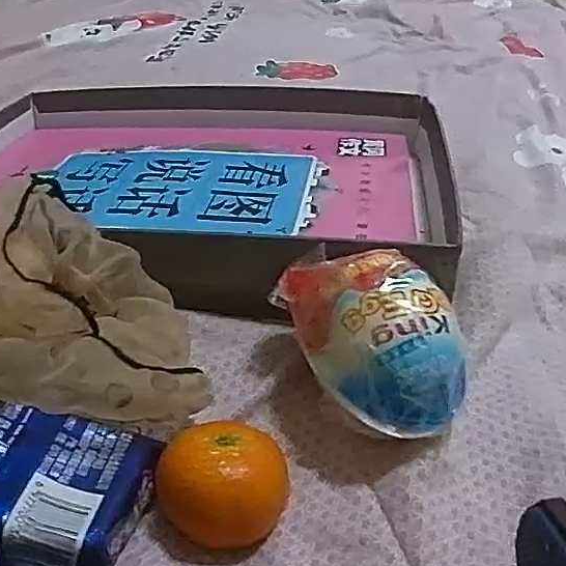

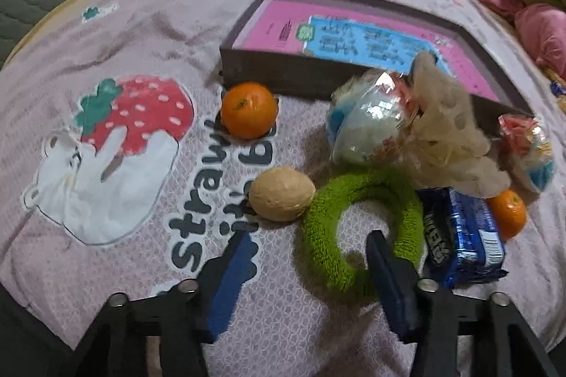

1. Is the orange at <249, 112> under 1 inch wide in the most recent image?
No
